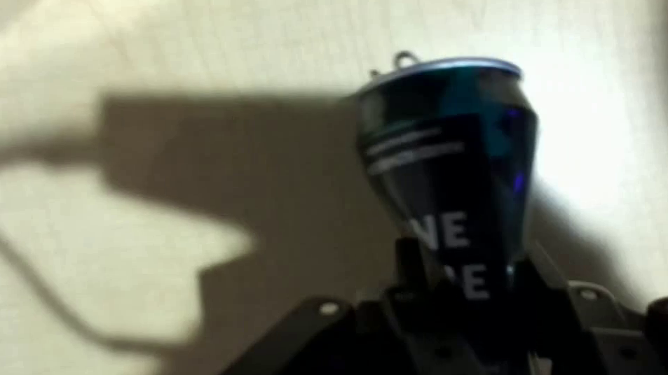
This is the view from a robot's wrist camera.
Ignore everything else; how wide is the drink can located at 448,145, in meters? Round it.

For the drink can located at 448,145, the width is 0.04 meters.

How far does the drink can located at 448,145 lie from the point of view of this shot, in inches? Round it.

The drink can located at 448,145 sits 5 inches from the camera.

